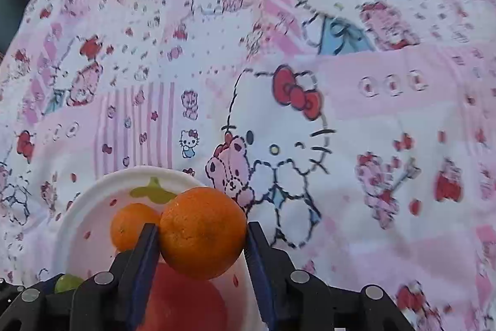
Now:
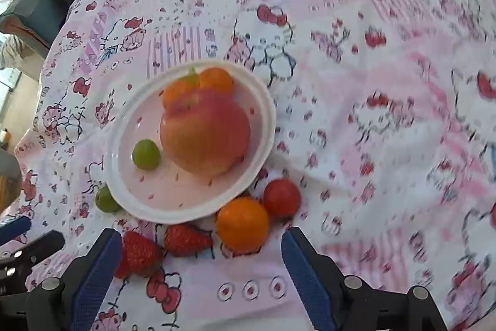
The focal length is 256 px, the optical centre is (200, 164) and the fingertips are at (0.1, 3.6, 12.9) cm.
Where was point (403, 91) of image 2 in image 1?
[446, 292]
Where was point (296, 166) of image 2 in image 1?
out of view
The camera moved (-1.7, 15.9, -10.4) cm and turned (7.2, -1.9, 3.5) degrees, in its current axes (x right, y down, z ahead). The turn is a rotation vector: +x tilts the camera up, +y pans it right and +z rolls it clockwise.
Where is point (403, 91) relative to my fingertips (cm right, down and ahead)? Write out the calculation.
Same point in image 1: (446, 292)
Lens distortion: too large to triangulate
Depth: about 18.2 cm
Right of the camera: about 19.5 cm
Down from the camera: about -7.0 cm
From the fingertips = (right, down, depth) - fingertips = (19.5, -7.0, 18.2) - (0.1, 3.6, 12.9) = (19.4, -10.6, 5.3) cm
Is that point where the fingertips would close? no
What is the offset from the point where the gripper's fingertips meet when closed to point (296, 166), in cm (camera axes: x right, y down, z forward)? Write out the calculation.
Same point in image 1: out of view, so can't triangulate
Depth: about 21.1 cm
Right of the camera: about 8.2 cm
Down from the camera: about 0.2 cm
From the fingertips = (right, down, depth) - fingertips = (8.2, 0.2, 21.1) - (0.1, 3.6, 12.9) = (8.1, -3.4, 8.2) cm
Is that point where the fingertips would close? no
